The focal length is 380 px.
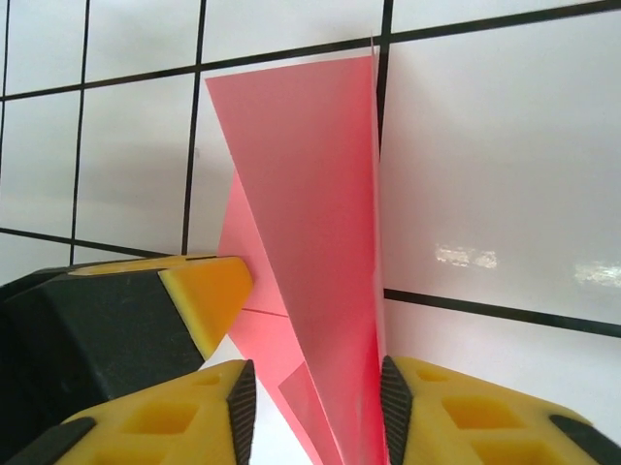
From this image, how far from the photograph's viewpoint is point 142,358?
0.126 meters

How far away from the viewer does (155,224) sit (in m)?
0.211

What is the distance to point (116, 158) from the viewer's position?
227mm

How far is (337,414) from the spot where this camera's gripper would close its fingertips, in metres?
0.028

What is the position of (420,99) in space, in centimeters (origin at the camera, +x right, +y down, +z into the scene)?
(4.2, -5.2, 14.5)

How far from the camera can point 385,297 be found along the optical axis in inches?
5.93

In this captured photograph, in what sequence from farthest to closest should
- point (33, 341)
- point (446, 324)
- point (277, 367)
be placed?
point (277, 367), point (446, 324), point (33, 341)

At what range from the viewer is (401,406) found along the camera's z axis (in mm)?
75

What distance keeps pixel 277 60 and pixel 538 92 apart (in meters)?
0.109

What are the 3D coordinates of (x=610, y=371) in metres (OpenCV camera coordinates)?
(0.093, 0.042, 0.117)

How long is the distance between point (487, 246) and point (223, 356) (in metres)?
0.131

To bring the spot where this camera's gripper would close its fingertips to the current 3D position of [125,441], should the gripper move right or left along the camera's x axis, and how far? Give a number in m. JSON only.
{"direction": "left", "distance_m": 0.030}

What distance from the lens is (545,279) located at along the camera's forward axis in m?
0.125

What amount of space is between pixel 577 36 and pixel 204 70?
0.523ft

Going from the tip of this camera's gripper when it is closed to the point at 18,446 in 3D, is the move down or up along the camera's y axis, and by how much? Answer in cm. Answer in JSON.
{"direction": "down", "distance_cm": 2.4}

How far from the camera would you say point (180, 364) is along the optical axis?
0.130 metres

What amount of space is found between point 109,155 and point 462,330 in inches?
8.51

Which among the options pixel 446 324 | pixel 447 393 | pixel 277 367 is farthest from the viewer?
pixel 277 367

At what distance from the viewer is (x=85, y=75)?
0.797ft

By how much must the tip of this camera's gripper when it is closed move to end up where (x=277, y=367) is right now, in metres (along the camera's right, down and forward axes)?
(-0.016, 0.022, 0.072)

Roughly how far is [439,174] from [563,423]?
0.097 meters

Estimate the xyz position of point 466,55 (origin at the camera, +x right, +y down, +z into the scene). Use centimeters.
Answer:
(5.6, -6.5, 13.7)

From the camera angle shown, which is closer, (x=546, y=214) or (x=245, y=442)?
(x=245, y=442)

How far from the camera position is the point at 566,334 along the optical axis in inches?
4.83

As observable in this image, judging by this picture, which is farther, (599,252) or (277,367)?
(277,367)

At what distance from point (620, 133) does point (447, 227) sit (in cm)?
5.8
